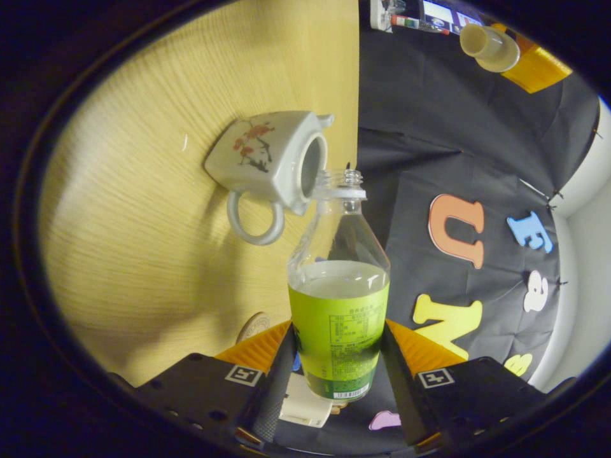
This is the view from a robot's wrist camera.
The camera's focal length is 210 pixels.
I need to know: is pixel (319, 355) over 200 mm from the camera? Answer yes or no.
No
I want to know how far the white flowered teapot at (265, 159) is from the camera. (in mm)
89 mm
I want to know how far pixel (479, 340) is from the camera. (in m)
0.443 m
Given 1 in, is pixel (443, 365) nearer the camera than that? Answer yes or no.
No
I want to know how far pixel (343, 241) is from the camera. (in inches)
3.9 in
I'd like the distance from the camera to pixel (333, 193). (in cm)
10.3 cm
